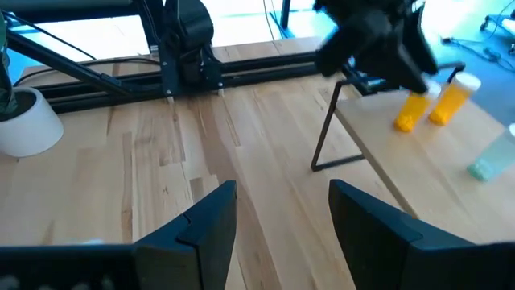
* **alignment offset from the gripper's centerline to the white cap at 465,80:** right: 21.6cm, up: 2.3cm
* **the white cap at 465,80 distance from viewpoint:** 29.0cm
